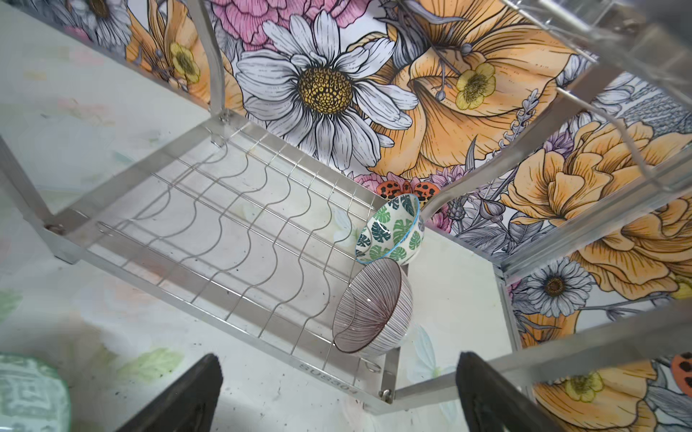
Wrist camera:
Vertical direction in the photo, the leaf bowl at 397,215 to the grey striped bowl at 376,305: down.
From the camera's view, the hand is located, with respect to the leaf bowl at 397,215, on the left.
From the grey striped bowl at 376,305, the jaws are off to the left as seen in the photo.
